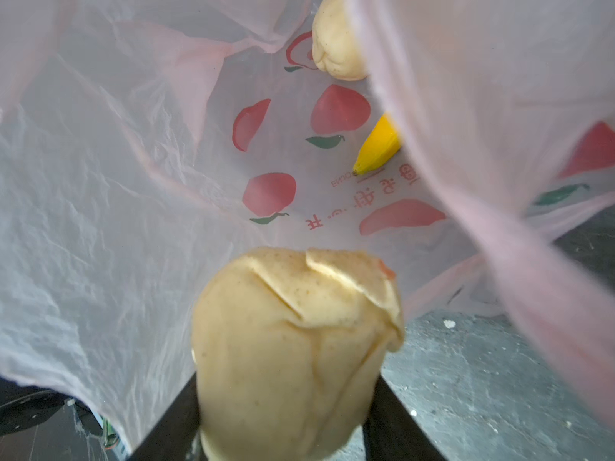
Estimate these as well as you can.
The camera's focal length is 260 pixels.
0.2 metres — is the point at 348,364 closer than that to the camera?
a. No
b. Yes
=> b
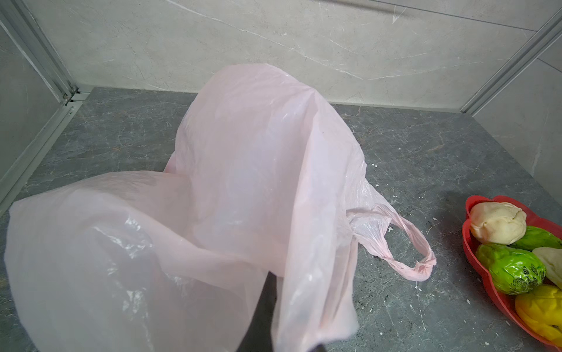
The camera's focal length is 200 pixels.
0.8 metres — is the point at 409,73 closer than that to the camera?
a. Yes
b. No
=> a
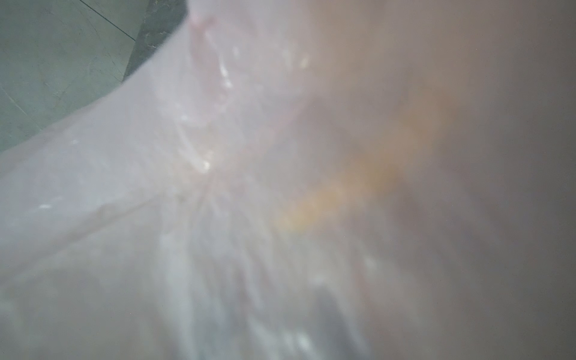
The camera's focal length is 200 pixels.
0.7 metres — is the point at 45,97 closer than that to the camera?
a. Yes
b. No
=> a
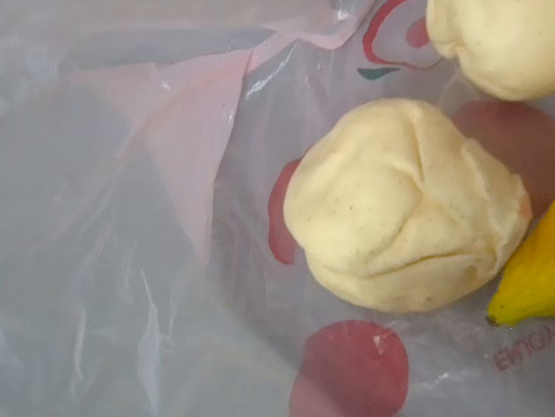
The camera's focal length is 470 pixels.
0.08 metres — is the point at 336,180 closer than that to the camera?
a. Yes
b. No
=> b
